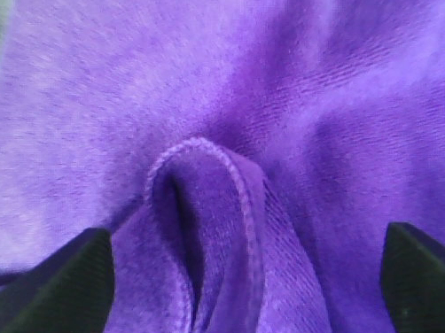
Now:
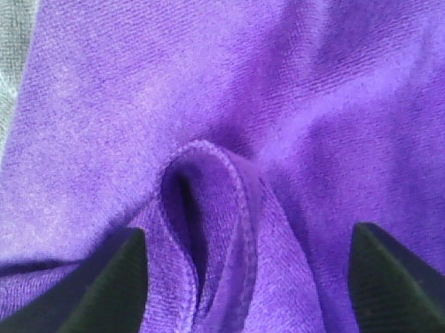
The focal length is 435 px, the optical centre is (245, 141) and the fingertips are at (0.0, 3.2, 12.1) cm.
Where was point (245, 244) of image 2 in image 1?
[249, 257]
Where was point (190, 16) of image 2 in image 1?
[186, 1]
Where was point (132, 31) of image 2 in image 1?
[121, 16]
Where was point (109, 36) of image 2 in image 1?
[95, 22]
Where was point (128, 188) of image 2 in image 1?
[115, 191]
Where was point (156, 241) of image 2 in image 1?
[146, 250]
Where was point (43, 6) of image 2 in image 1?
out of view
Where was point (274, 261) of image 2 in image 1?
[279, 274]
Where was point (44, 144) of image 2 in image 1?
[21, 142]
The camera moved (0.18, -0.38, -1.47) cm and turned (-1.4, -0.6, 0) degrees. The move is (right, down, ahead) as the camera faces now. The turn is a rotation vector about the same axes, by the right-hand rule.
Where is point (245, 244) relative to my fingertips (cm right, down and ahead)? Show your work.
Match in image 1: (249, 257)
Lens distortion: small
Corrected for the turn = (249, 257) rotated by (1.4, 0.6, 0) degrees = (254, 246)
Disparity in x = 254 − 245 = 9 px, too small to triangulate
Depth by eye ≈ 11.6 cm
Right of the camera = (x − centre x) × depth / focal length = (245 − 245) × 11.6 / 435 = 0.0 cm
Down from the camera = (y − centre y) × depth / focal length = (244 − 141) × 11.6 / 435 = 2.7 cm
Offset = (right, down, depth) − fingertips = (0.0, 2.7, 11.6) − (0.0, 3.2, 12.1) = (0.0, -0.5, -0.5) cm
Is that point where the fingertips would close? yes
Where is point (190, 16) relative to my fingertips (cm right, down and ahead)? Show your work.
Match in image 1: (186, 1)
Lens distortion: small
Corrected for the turn = (186, 1) rotated by (1.4, 0.6, 0) degrees = (190, -11)
Disparity in y = -11 − 16 = -27 px
Pixels from centre = -11 − 141 = -152 px
Depth = (focal length × move down − pixels from centre × move ahead) / disparity = (435 × (-0.38) − (-152) × (-1.47)) / (-27) = (-165.3 − 223.44) / (-27) = -388.74 / (-27) = 14.4 cm
Right of the camera = (x − centre x) × depth / focal length = (190 − 245) × 14.4 / 435 = -1.8 cm
Down from the camera = (y − centre y) × depth / focal length = (16 − 141) × 14.4 / 435 = -4.1 cm
Offset = (right, down, depth) − fingertips = (-1.8, -4.1, 14.4) − (0.0, 3.2, 12.1) = (-1.8, -7.3, 2.3) cm
Is that point where the fingertips would close? no
